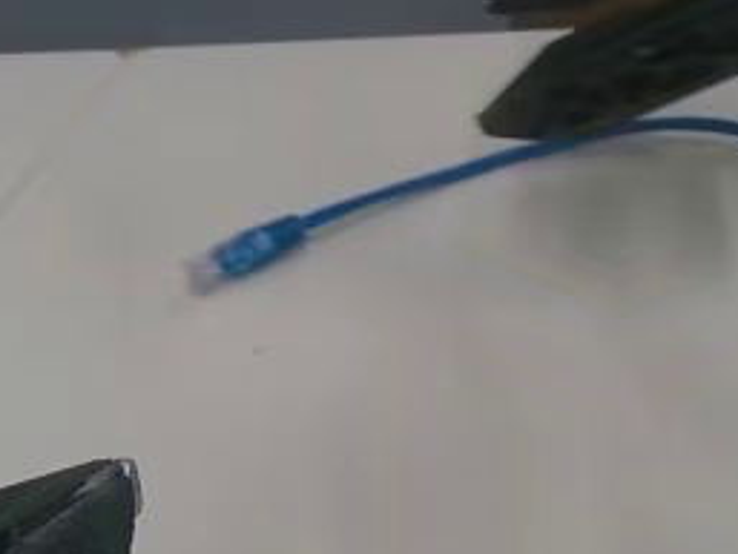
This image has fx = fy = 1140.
| the spot at 475,242 range from camera | 14.7 inches |
| farther one between the spot at 578,345 and the spot at 733,457 | the spot at 578,345 |
| distance from camera to the spot at 555,409 | 11.9 inches |
| the spot at 644,509 z distance from camera | 10.6 inches |
